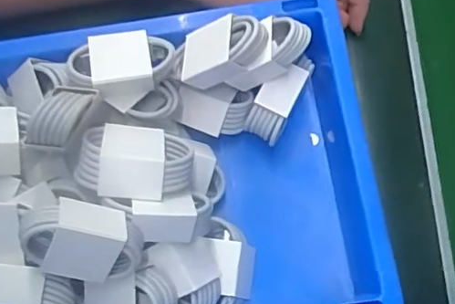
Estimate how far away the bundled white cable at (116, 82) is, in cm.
34.5
